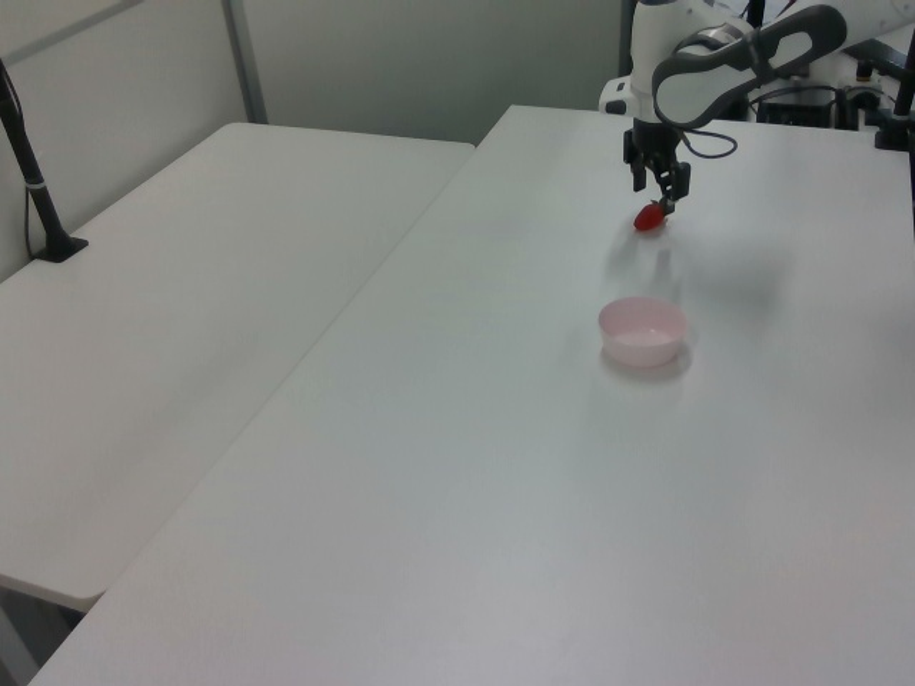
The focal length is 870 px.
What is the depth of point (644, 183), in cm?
145.9
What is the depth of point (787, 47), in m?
1.029
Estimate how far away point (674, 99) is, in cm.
113.1
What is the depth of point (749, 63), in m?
1.061
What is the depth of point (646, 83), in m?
1.248
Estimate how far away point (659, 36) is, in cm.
118.8
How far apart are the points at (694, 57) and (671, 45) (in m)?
0.093
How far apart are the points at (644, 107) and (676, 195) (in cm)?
15.3
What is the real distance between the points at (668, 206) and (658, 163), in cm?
7.4
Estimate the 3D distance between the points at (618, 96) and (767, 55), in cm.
27.9
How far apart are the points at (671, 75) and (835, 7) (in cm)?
20.7
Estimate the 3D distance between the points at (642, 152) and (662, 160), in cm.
4.2
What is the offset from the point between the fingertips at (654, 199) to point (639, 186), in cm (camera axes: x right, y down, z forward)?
-1.9, -2.5, 2.1
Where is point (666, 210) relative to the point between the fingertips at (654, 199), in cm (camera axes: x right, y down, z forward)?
1.2, 2.5, -3.7
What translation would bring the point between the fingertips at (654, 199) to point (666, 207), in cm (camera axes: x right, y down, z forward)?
1.1, 2.0, -4.1
